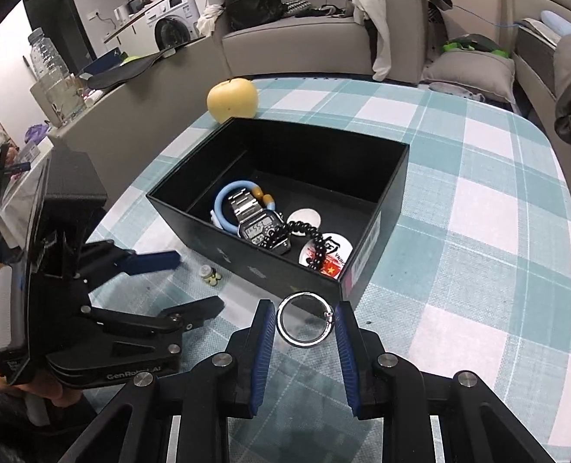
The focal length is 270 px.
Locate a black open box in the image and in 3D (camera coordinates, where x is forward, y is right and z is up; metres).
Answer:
[359,217], at (0.224, 0.064, 0.012)

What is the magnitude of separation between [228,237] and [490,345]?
19.1cm

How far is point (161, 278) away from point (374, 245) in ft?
0.637

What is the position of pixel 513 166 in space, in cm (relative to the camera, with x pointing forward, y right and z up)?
(22.1, 26.3, 8.0)

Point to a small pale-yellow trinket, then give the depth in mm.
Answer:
(210, 275), 216 mm

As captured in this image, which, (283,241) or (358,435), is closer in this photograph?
(358,435)

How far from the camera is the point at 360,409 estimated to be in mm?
60

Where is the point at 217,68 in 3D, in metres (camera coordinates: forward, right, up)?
(0.477, -0.149, 0.346)

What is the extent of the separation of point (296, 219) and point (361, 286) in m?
0.093

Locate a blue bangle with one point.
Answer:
(223, 204)

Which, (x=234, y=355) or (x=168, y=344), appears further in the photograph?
(x=168, y=344)

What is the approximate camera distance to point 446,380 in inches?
2.51

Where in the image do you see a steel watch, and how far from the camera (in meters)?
(257,223), 0.221 meters

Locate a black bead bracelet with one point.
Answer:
[298,227]

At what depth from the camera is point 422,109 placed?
31.9 centimetres

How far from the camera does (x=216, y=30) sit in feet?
4.128

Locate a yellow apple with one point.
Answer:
(233, 100)

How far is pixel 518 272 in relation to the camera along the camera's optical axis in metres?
0.154

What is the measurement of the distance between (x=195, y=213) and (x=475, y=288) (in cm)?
25.0

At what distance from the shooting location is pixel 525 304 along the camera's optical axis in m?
0.138

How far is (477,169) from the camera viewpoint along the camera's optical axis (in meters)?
0.231

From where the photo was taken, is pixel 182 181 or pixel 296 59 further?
pixel 296 59

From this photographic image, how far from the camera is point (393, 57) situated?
0.966 m
